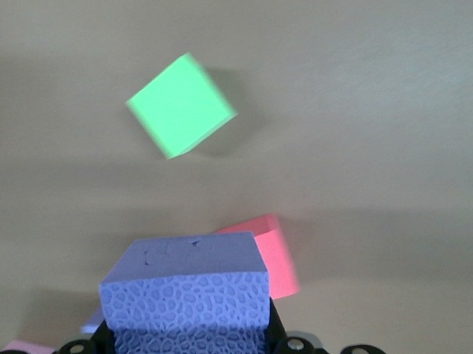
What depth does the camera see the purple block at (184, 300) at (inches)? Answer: 4.8 in.
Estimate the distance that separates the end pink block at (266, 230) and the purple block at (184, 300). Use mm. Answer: 185 mm.
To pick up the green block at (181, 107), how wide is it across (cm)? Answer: 6.6 cm.
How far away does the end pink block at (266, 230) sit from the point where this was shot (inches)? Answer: 11.8 in.
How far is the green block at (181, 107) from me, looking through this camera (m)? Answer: 0.280 m.
